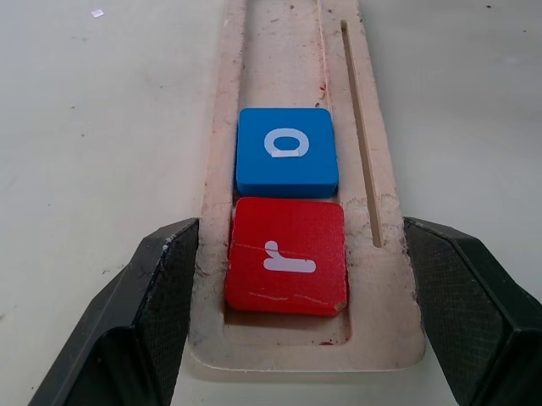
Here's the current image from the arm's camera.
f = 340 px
The spot at [410, 315] is at a depth of 8.5 cm.
Measured from the camera, the closer of the spot at [189, 250] and the spot at [195, 27] is the spot at [189, 250].
The range from the camera to the spot at [235, 52] is 13.3 cm.
